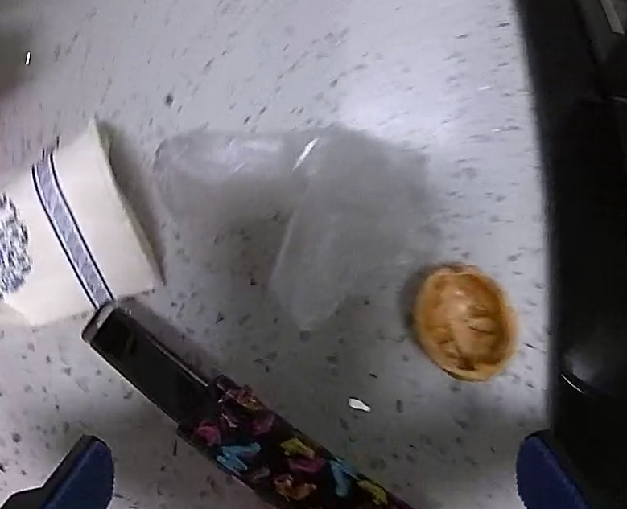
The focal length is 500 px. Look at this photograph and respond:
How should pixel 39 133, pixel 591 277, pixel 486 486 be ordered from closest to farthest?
pixel 486 486
pixel 591 277
pixel 39 133

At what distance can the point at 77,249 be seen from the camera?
0.151 m

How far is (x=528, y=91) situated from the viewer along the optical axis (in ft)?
0.682

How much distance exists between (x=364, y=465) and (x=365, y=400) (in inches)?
0.81

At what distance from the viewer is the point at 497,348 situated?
147 mm

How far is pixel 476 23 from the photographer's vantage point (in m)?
0.227

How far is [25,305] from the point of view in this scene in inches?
6.02

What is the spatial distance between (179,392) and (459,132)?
0.148 meters

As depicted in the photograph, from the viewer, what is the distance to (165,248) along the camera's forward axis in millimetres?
174

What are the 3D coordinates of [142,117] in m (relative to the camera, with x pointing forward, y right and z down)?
(0.200, -0.073, -0.060)

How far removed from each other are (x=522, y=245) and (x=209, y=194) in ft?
0.374

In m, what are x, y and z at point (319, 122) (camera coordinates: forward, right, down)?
(0.197, 0.002, -0.054)

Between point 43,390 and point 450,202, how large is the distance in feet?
0.539

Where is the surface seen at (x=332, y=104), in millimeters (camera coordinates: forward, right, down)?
(201, 8, -63)

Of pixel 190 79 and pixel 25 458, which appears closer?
pixel 25 458

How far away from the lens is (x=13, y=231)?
0.475 feet

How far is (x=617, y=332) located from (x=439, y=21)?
16.9 cm

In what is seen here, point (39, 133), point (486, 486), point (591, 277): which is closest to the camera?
point (486, 486)

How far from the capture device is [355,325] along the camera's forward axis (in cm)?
16.2

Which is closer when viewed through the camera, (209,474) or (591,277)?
(209,474)

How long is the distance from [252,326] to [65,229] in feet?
0.231

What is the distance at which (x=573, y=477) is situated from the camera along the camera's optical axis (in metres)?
0.083
